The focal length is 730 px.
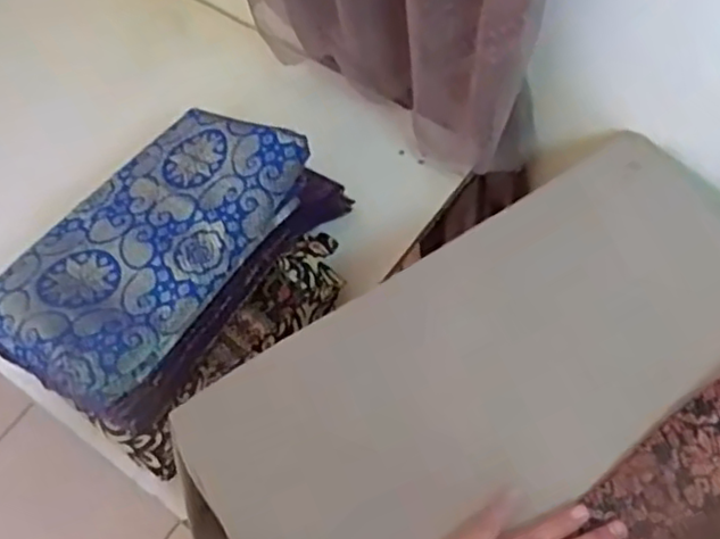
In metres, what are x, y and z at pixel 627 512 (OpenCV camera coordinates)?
(0.185, 0.168, 0.496)

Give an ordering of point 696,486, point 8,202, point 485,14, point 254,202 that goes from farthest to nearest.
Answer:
point 8,202 > point 254,202 > point 485,14 > point 696,486

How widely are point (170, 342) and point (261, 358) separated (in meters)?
0.103

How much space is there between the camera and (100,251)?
660 mm

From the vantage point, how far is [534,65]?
26.44 inches

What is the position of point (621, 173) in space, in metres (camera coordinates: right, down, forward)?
(0.220, -0.081, 0.608)

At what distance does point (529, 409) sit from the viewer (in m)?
0.691

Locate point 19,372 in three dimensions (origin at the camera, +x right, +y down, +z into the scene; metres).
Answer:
(-0.324, 0.098, 0.699)

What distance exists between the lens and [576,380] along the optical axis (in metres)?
0.700

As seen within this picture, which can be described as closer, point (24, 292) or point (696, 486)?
point (696, 486)

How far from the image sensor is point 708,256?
2.108 feet

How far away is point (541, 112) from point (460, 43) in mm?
117

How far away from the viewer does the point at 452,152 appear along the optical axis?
814 millimetres

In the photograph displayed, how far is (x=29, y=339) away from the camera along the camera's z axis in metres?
0.602

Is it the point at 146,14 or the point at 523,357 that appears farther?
the point at 146,14

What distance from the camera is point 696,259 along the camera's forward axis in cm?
64.6

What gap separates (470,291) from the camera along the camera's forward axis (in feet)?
2.115

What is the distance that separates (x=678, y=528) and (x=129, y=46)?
0.834 m

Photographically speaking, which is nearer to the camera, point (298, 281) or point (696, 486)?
point (696, 486)

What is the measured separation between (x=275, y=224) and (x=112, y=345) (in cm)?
19.8

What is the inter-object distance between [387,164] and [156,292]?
314 mm

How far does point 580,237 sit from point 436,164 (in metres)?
0.226

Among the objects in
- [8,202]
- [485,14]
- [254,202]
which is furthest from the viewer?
[8,202]
